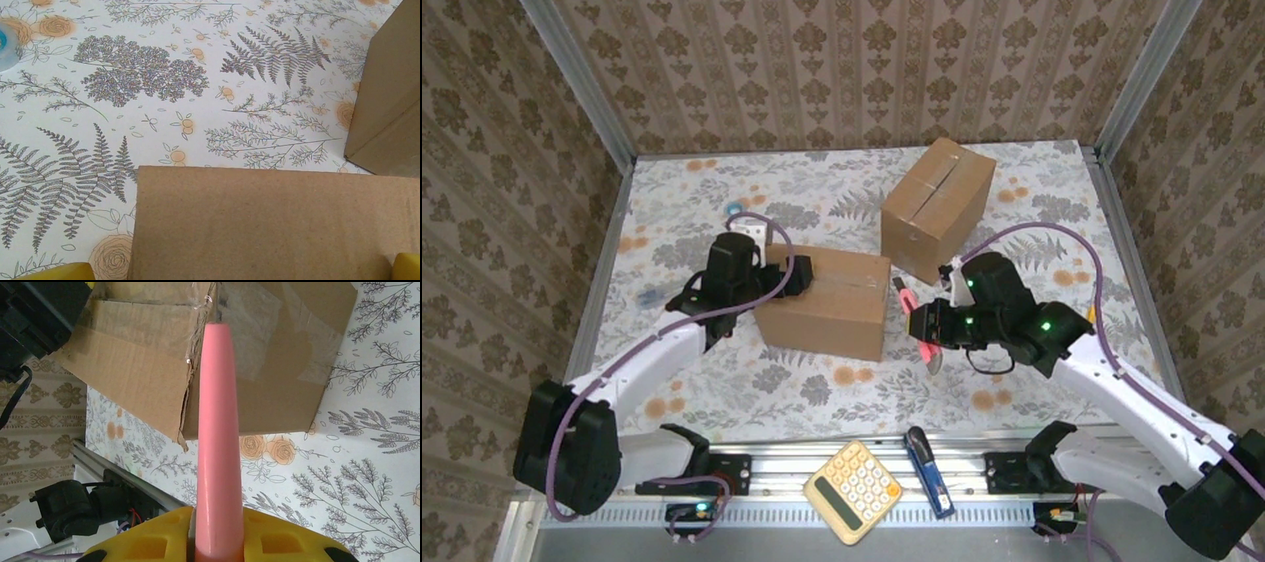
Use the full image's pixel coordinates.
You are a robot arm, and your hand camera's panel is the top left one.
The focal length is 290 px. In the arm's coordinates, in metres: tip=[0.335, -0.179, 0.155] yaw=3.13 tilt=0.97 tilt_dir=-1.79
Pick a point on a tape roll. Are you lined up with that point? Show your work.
Tape roll: pixel (3, 39)
Going straight down, the gripper lands at: (239, 274)
Gap right in the picture ≈ -0.177 m
Gap up in the picture ≈ 0.208 m
Picture right, in the arm's axes = (cos(yaw), sin(yaw)) = (cos(3.13), sin(3.13)) = (-1.000, 0.012)
Picture up, in the arm's axes = (-sin(yaw), cos(yaw)) = (-0.012, -1.000)
Move = gap right * picture right + gap up * picture up = -0.177 * (-1.000, 0.012) + 0.208 * (-0.012, -1.000) = (0.175, -0.210) m
Goal = tip + move = (0.335, -0.179) + (0.175, -0.210) = (0.510, -0.389) m
Distance to move = sqrt(0.175^2 + (-0.210)^2) = 0.273 m
Lined up (within 0.02 m)? 0.273 >= 0.02, so no
